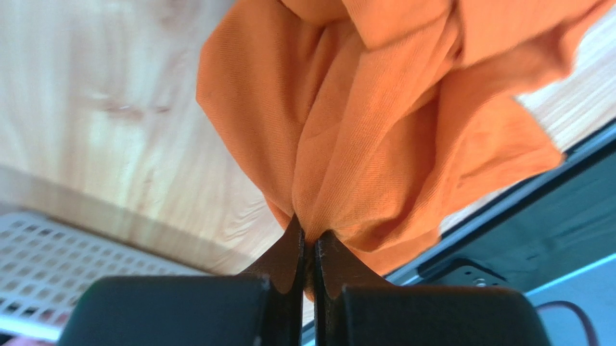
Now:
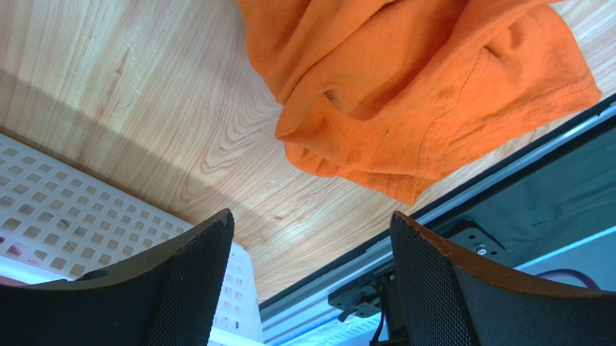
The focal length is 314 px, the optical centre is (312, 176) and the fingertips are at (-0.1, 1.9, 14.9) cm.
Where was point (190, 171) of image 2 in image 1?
[213, 240]
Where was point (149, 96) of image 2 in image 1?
[173, 194]
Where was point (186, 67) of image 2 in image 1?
[195, 173]
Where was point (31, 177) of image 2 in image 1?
[99, 262]
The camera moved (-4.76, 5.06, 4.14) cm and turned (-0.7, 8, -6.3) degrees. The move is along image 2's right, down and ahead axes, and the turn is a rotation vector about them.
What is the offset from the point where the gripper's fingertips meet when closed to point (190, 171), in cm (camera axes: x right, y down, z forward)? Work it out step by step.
Same point in image 1: (213, 240)
Lens distortion: small
Corrected for the turn = (213, 240) rotated by (0.7, -8, 6.3) degrees = (156, 225)
Parallax in y = 225 - 171 = 54 px
Pixels from centre = 225 - 176 = 49 px
Depth = (focal length × move down - pixels from centre × move ahead) / parallax = (314 × 5.06 - 49 × 4.14) / 54 = (1588.84 - 202.86) / 54 = 1385.98 / 54 = 25.7 cm
Right of the camera = (x - centre x) × depth / focal length = (190 - 312) × 25.7 / 314 = -10.0 cm
Down from the camera = (y - centre y) × depth / focal length = (171 - 176) × 25.7 / 314 = -0.4 cm
From the fingertips = (right, down, depth) - fingertips = (-10.0, -0.4, 25.7) - (-0.1, 1.9, 14.9) = (-9.9, -2.3, 10.8) cm
Between the fingers? no
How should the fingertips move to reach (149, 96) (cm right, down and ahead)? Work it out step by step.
Same point in image 1: (173, 194)
Lens distortion: small
Corrected for the turn = (173, 194) rotated by (0.7, -8, 6.3) degrees = (116, 172)
Parallax in y = 172 - 96 = 76 px
Pixels from centre = 172 - 176 = -4 px
Depth = (focal length × move down - pixels from centre × move ahead) / parallax = (314 × 5.06 - (-4) × 4.14) / 76 = (1588.84 - (-16.56)) / 76 = 1605.4 / 76 = 21.1 cm
Right of the camera = (x - centre x) × depth / focal length = (149 - 312) × 21.1 / 314 = -11.0 cm
Down from the camera = (y - centre y) × depth / focal length = (96 - 176) × 21.1 / 314 = -5.4 cm
From the fingertips = (right, down, depth) - fingertips = (-11.0, -5.4, 21.1) - (-0.1, 1.9, 14.9) = (-10.9, -7.3, 6.2) cm
Between the fingers? no
